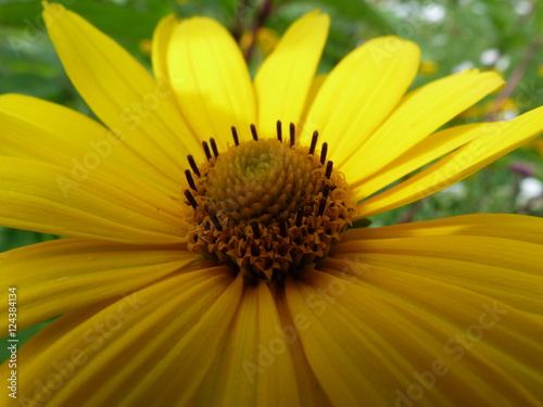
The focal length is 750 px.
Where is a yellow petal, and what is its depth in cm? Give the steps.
Pixel: (418, 119)
Opposite edges: (344, 173), (489, 72)
Apparent size = √((489 − 344)² + (173 − 72)²) = 177 px
Real size ≈ 1.9 cm
Distance = focal length × real size / apparent size = 750 × 1.9 / 177 = 8.1 cm
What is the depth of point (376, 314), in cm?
6.4
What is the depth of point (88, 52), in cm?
8.6
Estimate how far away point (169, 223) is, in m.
0.081
